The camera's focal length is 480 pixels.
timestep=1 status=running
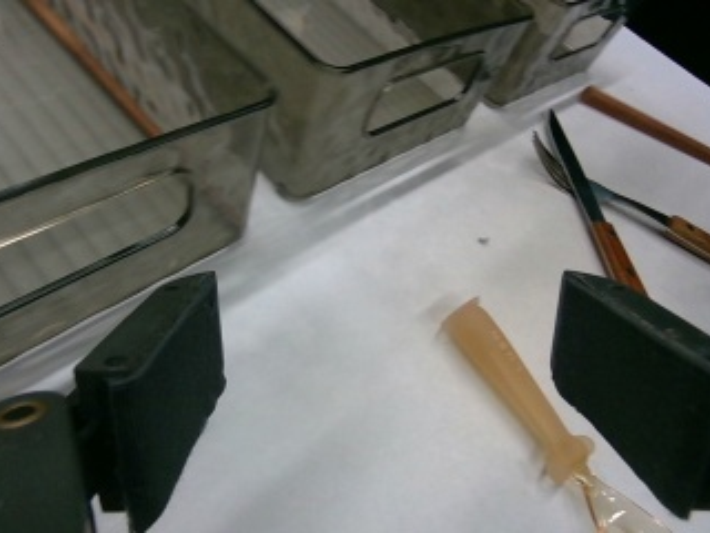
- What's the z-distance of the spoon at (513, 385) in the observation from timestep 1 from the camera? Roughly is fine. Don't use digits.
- Two hundred one millimetres.
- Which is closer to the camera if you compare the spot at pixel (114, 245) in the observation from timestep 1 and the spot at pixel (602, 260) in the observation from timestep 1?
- The spot at pixel (114, 245) in the observation from timestep 1.
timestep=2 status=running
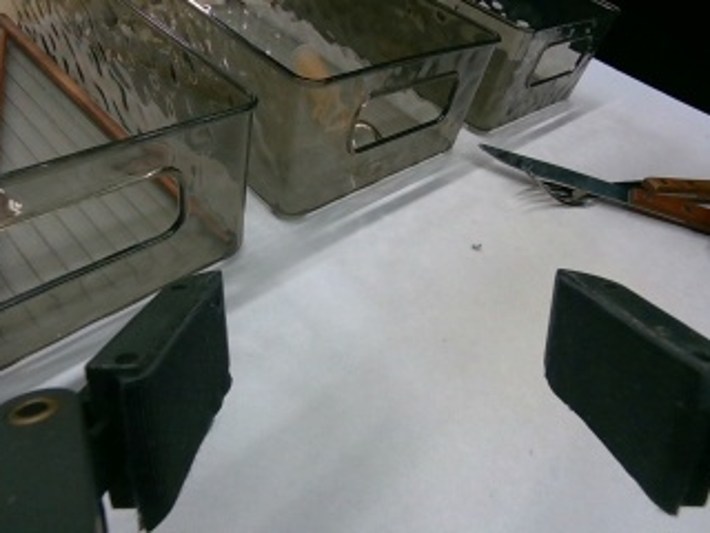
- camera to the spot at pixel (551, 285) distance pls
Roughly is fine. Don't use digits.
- Two hundred fifty-seven millimetres.
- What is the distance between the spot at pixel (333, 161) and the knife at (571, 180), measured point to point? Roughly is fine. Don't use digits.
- One hundred seventy-seven millimetres.
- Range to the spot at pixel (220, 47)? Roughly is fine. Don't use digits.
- Two hundred nineteen millimetres.
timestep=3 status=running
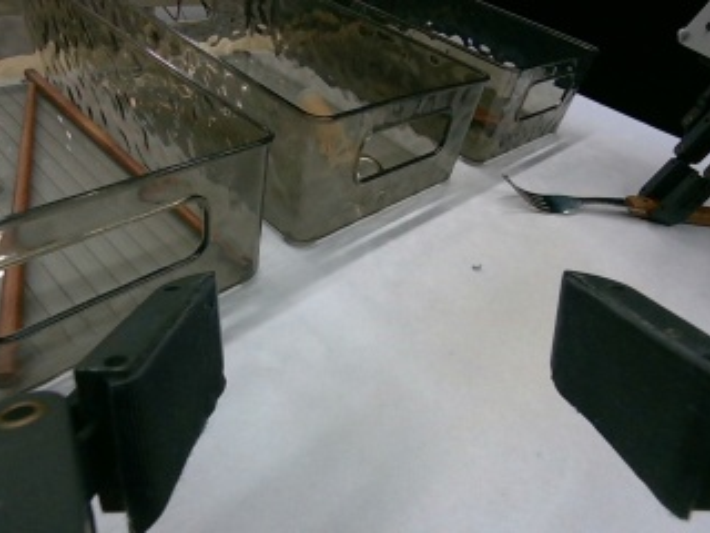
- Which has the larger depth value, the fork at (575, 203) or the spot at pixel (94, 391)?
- The fork at (575, 203).
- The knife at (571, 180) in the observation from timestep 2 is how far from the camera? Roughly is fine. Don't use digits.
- Three hundred twenty-three millimetres.
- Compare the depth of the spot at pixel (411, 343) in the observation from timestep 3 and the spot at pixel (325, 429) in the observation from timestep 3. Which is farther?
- The spot at pixel (411, 343) in the observation from timestep 3.
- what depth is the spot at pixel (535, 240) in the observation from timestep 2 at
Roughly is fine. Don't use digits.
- Two hundred eighty-one millimetres.
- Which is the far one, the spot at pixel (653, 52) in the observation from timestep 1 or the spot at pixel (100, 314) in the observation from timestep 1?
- The spot at pixel (653, 52) in the observation from timestep 1.
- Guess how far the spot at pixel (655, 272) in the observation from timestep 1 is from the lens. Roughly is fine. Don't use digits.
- Two hundred eighty-eight millimetres.
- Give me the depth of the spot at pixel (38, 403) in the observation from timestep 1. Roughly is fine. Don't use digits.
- Sixty-three millimetres.
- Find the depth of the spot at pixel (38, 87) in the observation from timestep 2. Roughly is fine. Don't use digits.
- Two hundred seventy-nine millimetres.
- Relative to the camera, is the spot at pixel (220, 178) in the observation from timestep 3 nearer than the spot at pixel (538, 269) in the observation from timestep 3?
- Yep.
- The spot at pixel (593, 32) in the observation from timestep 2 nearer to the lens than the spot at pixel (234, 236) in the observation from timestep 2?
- Nope.
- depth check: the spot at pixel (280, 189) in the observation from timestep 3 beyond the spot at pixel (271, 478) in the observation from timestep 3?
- Yep.
